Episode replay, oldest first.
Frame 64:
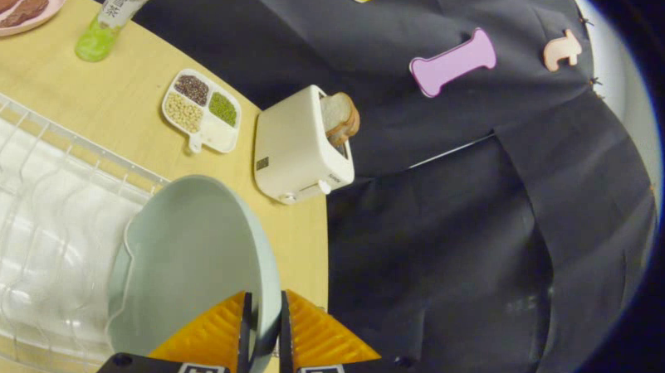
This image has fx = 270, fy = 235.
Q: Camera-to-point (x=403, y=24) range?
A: approximately 20.8 inches
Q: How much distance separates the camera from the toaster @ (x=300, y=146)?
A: approximately 18.7 inches
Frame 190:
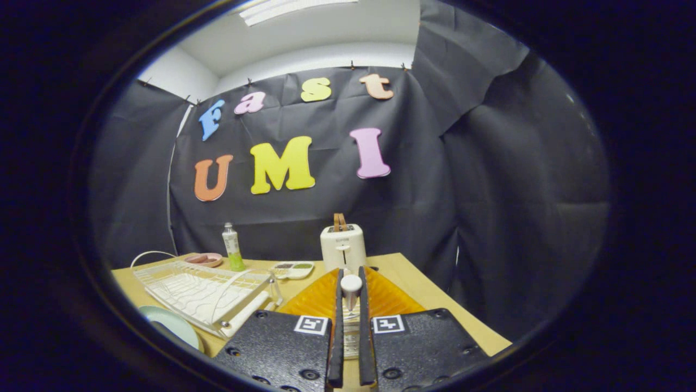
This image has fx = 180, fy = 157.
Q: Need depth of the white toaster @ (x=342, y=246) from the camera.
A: approximately 16.9 inches
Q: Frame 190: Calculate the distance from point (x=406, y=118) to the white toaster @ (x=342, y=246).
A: approximately 33.5 inches
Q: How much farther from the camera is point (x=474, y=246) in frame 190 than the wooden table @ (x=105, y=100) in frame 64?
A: 14.4 inches
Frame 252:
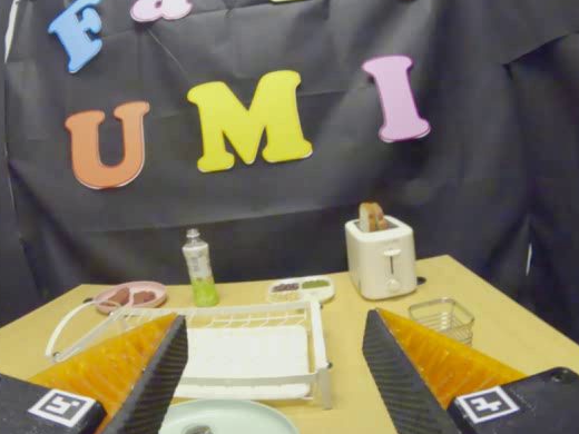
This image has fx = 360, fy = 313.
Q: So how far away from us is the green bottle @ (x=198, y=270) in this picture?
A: approximately 32.7 inches
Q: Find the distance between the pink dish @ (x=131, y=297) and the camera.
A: approximately 33.1 inches
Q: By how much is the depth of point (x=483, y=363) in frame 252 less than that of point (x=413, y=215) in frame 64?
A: 33.8 inches
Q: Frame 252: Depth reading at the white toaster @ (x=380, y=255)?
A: approximately 28.6 inches
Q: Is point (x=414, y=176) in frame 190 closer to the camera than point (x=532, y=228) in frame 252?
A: yes
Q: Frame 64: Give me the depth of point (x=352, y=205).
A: approximately 42.8 inches
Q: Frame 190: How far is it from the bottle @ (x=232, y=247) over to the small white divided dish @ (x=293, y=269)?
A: approximately 9.9 inches
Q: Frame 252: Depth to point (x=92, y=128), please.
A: approximately 40.2 inches
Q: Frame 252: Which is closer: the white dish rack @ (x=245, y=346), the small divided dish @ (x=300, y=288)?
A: the white dish rack
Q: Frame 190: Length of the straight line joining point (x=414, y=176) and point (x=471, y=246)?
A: approximately 19.5 inches
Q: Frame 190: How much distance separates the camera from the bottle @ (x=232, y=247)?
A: approximately 20.0 inches
